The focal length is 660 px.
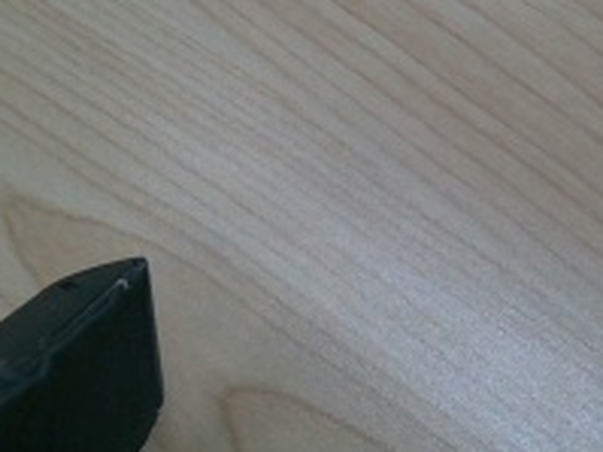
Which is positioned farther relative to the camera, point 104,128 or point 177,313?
point 104,128

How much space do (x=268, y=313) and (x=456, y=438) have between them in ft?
0.123

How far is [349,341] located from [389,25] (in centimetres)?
7.0

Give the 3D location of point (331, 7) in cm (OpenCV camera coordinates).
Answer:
(0.7, -4.7, 14.5)

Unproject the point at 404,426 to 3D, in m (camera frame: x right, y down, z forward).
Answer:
(0.016, 0.032, 0.103)

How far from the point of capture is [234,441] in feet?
0.347

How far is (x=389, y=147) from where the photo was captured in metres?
0.127

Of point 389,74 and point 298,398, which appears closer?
point 298,398

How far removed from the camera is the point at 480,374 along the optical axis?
104 mm

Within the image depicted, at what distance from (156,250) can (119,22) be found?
5.6 centimetres

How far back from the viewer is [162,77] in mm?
142

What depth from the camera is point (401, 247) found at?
11.7cm

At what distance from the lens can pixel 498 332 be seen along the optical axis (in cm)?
10.7

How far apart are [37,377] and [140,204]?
6.6 cm

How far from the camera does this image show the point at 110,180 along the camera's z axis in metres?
0.132

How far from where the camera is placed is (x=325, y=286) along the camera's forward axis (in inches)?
4.54

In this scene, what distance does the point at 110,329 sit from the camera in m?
0.077

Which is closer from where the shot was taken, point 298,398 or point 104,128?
point 298,398

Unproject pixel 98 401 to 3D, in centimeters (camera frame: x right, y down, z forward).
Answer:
(-2.1, 1.9, 7.5)

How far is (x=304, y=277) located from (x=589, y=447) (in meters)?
0.055

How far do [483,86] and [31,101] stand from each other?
9.1cm
